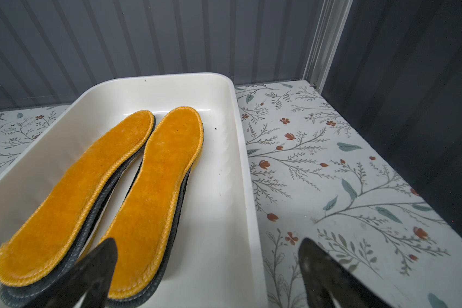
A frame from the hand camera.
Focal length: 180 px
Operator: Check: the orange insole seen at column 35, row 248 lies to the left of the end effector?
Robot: yes
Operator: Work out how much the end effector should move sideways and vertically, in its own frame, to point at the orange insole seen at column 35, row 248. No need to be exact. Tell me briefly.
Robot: Move 16 centimeters left and 6 centimeters down.
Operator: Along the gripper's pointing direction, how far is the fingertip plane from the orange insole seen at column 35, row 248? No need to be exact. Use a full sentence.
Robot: Projected onto the approach axis, the distance from the fingertips to the orange insole seen at column 35, row 248 comes to 4 centimeters.
